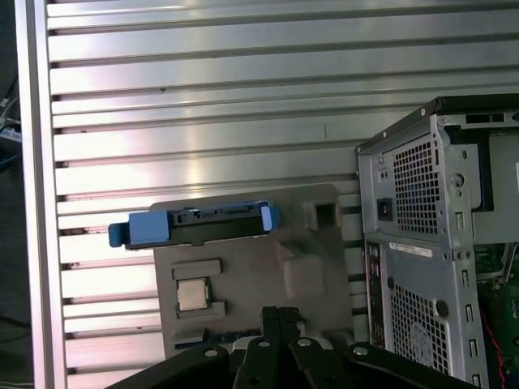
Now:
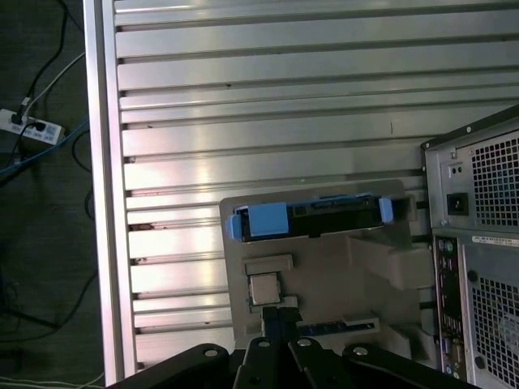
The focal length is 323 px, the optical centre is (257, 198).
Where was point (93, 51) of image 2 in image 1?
[25, 55]
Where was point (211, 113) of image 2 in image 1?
[145, 117]
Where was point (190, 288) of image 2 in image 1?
[122, 293]
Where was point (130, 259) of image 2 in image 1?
[61, 264]
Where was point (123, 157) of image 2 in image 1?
[55, 162]
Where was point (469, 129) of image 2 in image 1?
[384, 133]
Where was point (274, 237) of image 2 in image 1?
[156, 245]
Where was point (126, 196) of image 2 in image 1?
[57, 201]
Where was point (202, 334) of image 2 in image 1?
[134, 339]
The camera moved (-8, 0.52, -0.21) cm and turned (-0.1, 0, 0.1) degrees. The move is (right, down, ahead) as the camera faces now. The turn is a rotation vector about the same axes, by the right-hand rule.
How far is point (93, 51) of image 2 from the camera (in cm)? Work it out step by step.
In image 1: (25, 55)
Lens distortion: small
With the camera's turn undone = (25, 55) rotated by (0.1, 0, -0.1) degrees = (25, 55)
Shift in x = 25 - 93 = -68 px
Pixels from centre = 25 - 257 = -232 px
Depth = (focal length * move right - pixels from centre * move ahead) / shift = (323 * (-8) - (-232) * (-0.21)) / (-68) = (-2584 - 48.72) / (-68) = -2632.72 / (-68) = 38.7 cm
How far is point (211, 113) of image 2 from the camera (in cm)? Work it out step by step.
In image 1: (145, 117)
Lens distortion: small
With the camera's turn undone = (145, 117) rotated by (0.1, 0, -0.1) degrees = (145, 117)
Shift in x = 145 - 211 = -66 px
Pixels from centre = 145 - 257 = -112 px
Depth = (focal length * move right - pixels from centre * move ahead) / shift = (323 * (-8) - (-112) * (-0.21)) / (-66) = (-2584 - 23.52) / (-66) = -2607.52 / (-66) = 39.5 cm
